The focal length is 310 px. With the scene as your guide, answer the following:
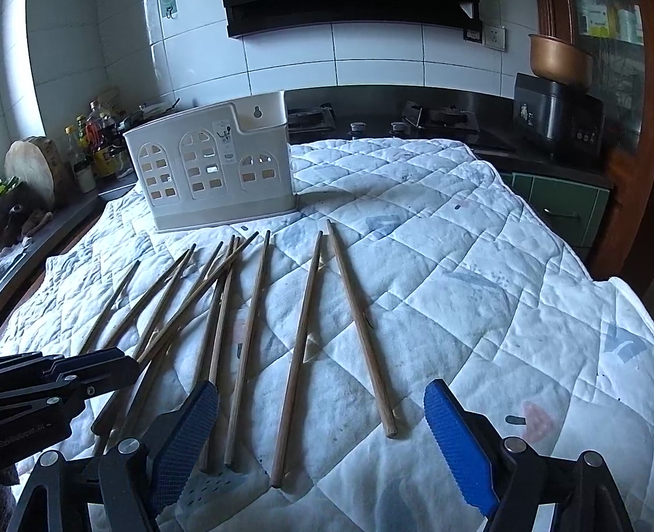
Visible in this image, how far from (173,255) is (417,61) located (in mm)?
1106

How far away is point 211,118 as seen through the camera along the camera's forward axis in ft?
0.928

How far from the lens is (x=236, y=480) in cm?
12.6

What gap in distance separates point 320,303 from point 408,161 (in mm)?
366

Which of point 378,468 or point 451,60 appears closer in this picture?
point 378,468

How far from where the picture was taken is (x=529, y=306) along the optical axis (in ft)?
0.690

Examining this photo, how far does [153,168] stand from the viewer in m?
0.312

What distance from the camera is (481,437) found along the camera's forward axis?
0.230ft

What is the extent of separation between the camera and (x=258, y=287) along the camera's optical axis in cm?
24.7

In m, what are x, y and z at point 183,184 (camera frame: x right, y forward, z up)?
(-0.166, 0.326, 0.099)

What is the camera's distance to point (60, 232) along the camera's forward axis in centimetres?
57.3

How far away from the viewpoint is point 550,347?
173 mm

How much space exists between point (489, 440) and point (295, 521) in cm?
10.2

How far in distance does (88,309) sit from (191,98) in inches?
43.86

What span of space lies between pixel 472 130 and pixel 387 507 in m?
0.959

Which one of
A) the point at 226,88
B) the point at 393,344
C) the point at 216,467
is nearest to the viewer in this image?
the point at 216,467

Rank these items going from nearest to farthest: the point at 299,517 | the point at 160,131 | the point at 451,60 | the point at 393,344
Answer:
the point at 299,517
the point at 393,344
the point at 160,131
the point at 451,60

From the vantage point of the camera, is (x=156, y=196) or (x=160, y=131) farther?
(x=156, y=196)

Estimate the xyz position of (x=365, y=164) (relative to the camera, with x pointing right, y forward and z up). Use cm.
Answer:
(6.4, 48.9, 16.9)

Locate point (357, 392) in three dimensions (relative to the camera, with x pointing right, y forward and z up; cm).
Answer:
(1.8, 16.9, -7.3)

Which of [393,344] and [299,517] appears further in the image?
[393,344]

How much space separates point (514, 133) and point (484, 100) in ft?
0.776

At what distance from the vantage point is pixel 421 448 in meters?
0.136
